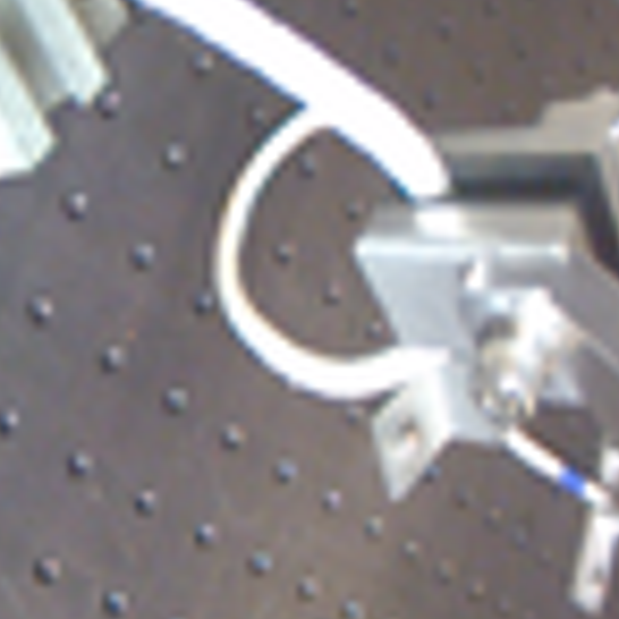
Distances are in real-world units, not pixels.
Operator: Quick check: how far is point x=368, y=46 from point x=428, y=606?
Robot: ~164 millimeters
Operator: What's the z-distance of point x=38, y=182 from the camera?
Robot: Maybe 236 millimeters.
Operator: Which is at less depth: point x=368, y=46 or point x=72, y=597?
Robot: Point x=72, y=597 is closer.
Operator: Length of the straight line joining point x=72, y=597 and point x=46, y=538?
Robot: 16 millimeters
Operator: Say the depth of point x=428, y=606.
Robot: Close to 351 millimeters.
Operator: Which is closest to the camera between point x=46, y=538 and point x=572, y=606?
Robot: I'd say point x=46, y=538.
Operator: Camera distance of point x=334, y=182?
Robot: Maybe 310 millimeters.
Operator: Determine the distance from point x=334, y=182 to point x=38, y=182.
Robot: The distance is about 111 millimeters.
